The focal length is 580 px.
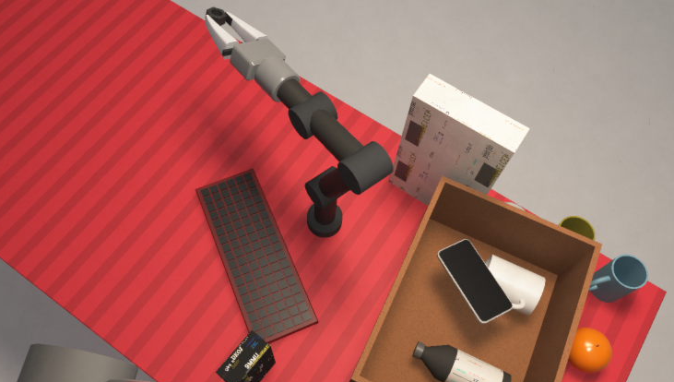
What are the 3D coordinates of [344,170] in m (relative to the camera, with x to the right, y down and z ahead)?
(0.010, -0.030, 0.830)

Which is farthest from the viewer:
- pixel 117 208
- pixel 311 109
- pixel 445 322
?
pixel 117 208

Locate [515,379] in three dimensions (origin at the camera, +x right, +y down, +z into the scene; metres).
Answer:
(0.332, 0.350, 1.079)

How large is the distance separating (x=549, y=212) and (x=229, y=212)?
3.893 feet

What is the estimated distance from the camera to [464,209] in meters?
1.12

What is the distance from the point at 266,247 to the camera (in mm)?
1153

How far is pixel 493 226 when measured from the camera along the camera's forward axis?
44.11 inches

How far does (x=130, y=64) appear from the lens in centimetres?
135.3

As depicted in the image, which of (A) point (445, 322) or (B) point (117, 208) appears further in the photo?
(B) point (117, 208)

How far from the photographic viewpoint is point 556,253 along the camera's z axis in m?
1.10

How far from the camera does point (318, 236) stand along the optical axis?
1182mm

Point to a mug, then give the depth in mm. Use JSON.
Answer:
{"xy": [517, 283], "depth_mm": 1077}

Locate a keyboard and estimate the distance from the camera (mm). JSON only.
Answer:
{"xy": [255, 257], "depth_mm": 1146}

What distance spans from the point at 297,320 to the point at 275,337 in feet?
0.17

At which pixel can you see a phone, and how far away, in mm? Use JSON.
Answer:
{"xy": [474, 280], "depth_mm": 1054}

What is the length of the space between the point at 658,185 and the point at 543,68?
573 millimetres

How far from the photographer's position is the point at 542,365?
3.312 feet

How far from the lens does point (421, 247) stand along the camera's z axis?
118.4 centimetres

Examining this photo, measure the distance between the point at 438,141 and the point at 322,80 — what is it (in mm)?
1163

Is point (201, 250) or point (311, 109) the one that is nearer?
point (311, 109)

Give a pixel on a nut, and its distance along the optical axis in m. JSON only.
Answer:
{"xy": [217, 15], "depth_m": 1.056}
